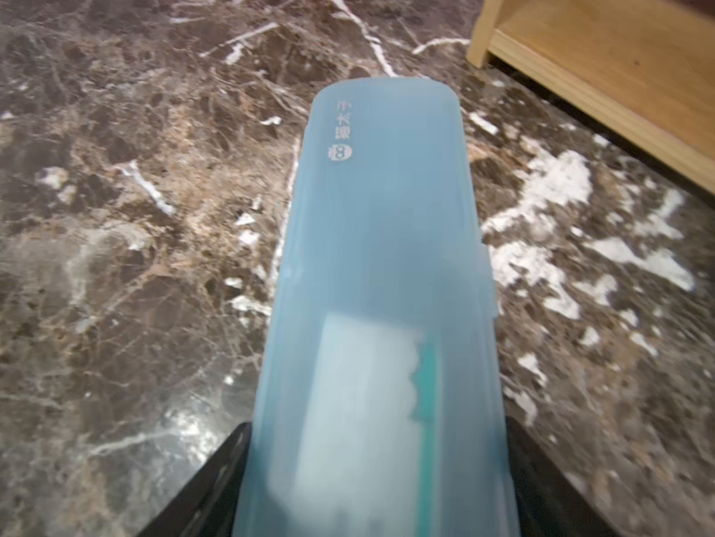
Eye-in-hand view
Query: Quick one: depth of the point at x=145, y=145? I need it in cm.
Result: around 16.6cm
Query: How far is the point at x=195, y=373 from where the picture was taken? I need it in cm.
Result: around 12.2cm
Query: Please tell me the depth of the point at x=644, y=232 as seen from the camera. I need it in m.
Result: around 0.147m
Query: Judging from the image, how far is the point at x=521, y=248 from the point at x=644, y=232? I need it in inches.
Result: around 2.6in
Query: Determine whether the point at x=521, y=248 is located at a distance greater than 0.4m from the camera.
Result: no
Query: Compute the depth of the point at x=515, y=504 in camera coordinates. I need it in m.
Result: around 0.078m
